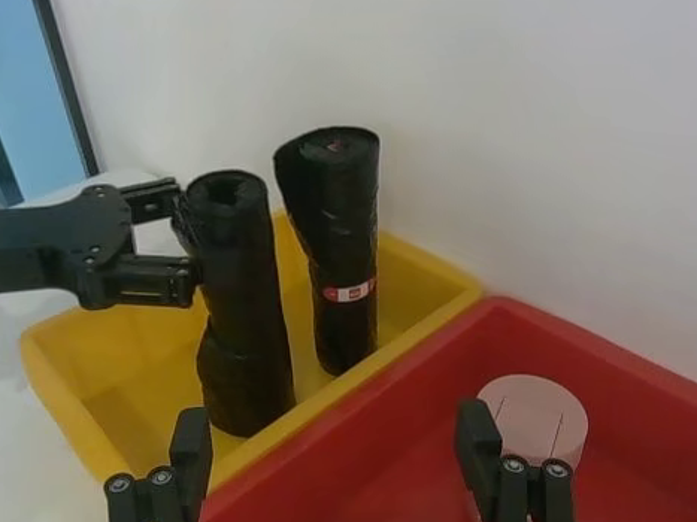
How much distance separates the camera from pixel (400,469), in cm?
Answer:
about 34.1 centimetres
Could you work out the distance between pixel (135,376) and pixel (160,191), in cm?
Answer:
about 16.5 centimetres
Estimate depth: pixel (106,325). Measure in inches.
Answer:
about 15.1 inches
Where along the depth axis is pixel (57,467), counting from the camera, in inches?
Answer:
about 13.7 inches
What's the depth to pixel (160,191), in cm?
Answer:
about 31.1 centimetres
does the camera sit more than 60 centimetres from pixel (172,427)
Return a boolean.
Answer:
false
